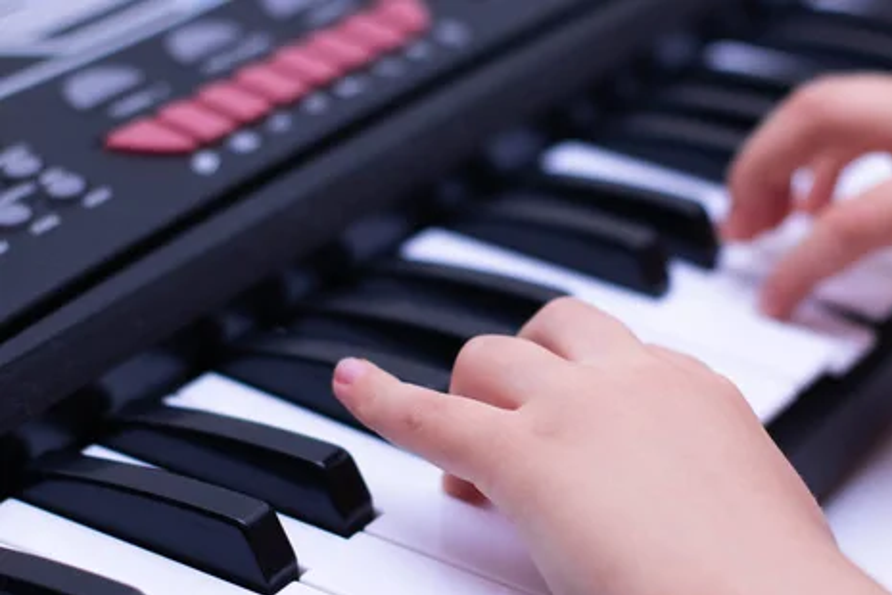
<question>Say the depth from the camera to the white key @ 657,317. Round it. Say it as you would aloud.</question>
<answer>Twenty-six inches</answer>
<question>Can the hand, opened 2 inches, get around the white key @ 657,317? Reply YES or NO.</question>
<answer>YES</answer>
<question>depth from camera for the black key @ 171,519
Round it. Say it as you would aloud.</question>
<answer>Twenty-two inches</answer>
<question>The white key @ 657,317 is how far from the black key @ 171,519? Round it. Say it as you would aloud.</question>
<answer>Six inches</answer>
